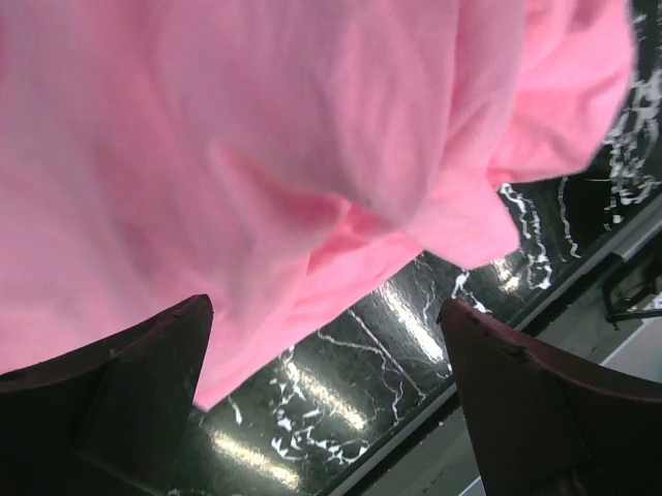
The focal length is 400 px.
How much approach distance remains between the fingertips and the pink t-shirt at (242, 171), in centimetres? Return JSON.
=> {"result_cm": 5.1}
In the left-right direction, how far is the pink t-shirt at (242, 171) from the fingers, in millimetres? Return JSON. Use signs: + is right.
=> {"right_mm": -36}
